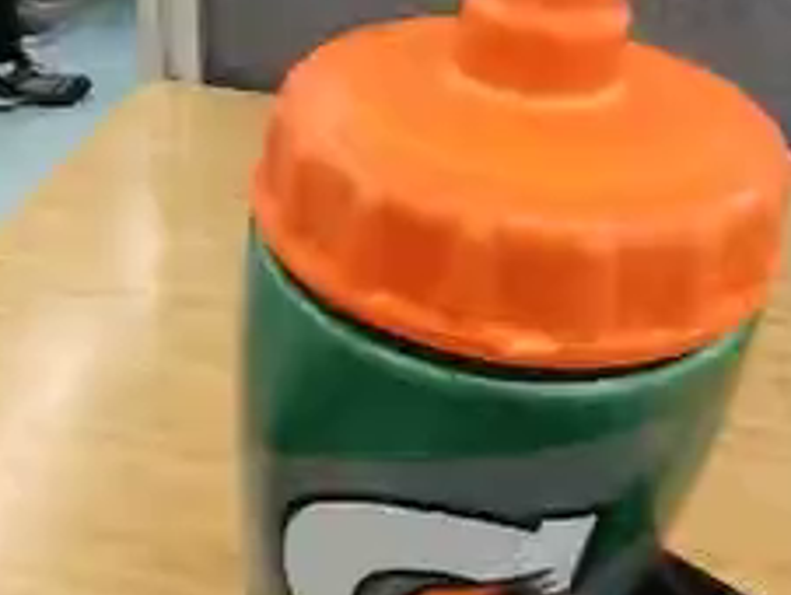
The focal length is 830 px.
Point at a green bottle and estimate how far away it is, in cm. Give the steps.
Position in the image: (407, 533)
Opposite edges: (246, 344), (677, 500)
Apparent size = √((677 - 246)² + (500 - 344)²) = 458 px
Real size ≈ 6.7 cm
Depth = focal length · real size / apparent size = 830 · 6.7 / 458 = 12.1 cm
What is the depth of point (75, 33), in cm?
260.5
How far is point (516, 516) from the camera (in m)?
0.116
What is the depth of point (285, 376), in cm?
11.8
